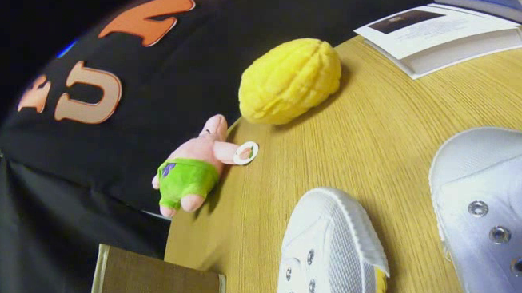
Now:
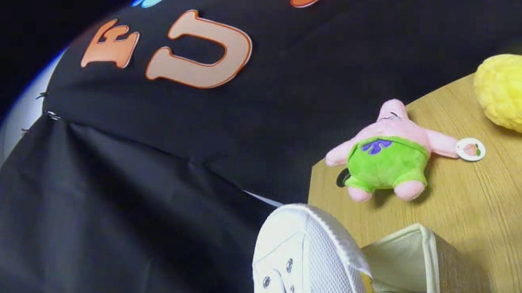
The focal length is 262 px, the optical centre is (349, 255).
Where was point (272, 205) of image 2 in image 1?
[163, 218]
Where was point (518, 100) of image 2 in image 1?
[246, 96]
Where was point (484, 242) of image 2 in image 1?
[233, 246]
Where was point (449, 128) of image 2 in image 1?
[248, 134]
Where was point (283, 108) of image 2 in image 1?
[152, 131]
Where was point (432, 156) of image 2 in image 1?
[223, 165]
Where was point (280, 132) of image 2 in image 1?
[155, 153]
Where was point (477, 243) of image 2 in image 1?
[230, 247]
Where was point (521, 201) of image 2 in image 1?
[261, 200]
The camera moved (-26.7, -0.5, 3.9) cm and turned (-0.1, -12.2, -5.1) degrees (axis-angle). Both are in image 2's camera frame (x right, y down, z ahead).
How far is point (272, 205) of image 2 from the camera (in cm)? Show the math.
In image 1: (163, 218)
Lens distortion: too large to triangulate
Depth ≈ 101.9 cm
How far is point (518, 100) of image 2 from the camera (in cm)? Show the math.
In image 1: (246, 96)
Lens distortion: too large to triangulate
Depth ≈ 22.8 cm
